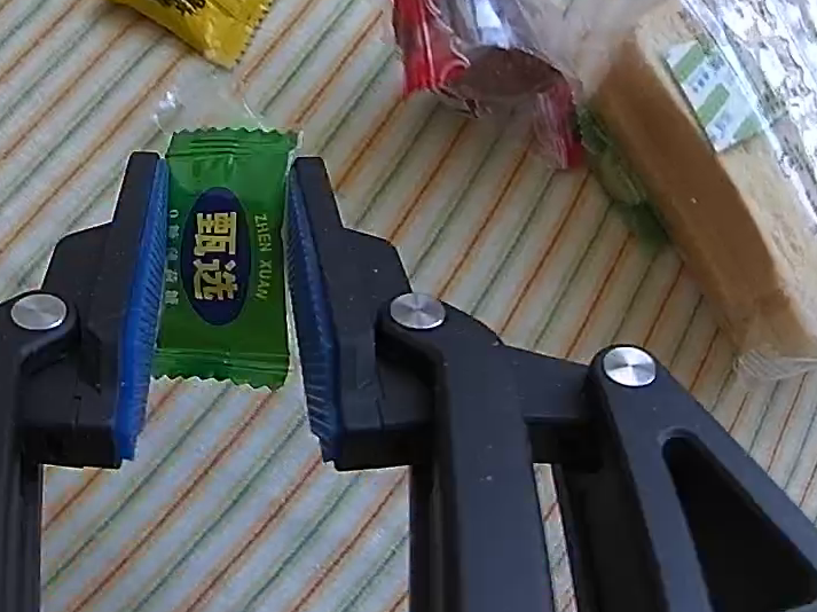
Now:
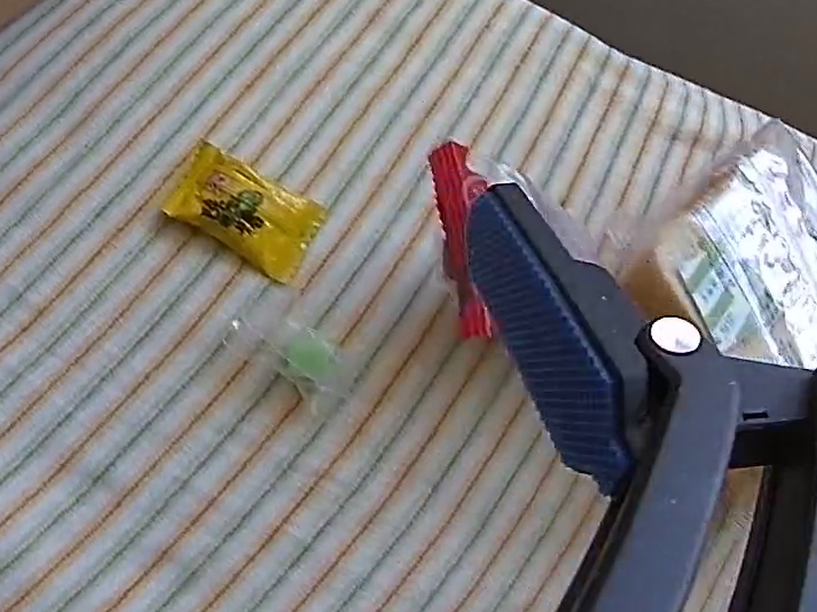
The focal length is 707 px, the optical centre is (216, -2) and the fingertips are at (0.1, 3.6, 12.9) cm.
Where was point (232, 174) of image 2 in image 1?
out of view
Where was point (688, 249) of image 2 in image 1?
[674, 34]
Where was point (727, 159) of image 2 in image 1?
out of view
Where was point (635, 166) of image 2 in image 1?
out of view
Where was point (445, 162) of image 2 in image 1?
out of view
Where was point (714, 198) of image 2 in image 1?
out of view
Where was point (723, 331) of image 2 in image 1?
[718, 128]
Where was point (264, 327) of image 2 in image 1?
[205, 111]
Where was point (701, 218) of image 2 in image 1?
out of view
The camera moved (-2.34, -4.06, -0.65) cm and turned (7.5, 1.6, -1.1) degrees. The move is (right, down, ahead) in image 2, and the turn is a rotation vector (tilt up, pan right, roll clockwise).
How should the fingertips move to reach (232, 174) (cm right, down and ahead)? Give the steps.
Match in image 1: out of view, so can't triangulate
Depth ~ 21.3 cm
Right of the camera = (x - centre x) * depth / focal length = (232 - 216) * 21.3 / 707 = 0.5 cm
Down from the camera = (y - centre y) * depth / focal length = (174 - (-2)) * 21.3 / 707 = 5.3 cm
From the fingertips = (right, down, depth) - fingertips = (0.5, 5.3, 21.3) - (0.1, 3.6, 12.9) = (0.4, 1.7, 8.4) cm
If I closed now, would that point be between the fingertips? no
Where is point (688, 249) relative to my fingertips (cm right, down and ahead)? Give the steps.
Match in image 1: (674, 34)
Lens distortion: too large to triangulate
Depth ~ 16.0 cm
Right of the camera ~ 13.5 cm
Down from the camera ~ 7.2 cm
From the fingertips = (right, down, depth) - fingertips = (13.5, 7.2, 16.0) - (0.1, 3.6, 12.9) = (13.4, 3.6, 3.1) cm
If I closed now, would that point be between the fingertips? no
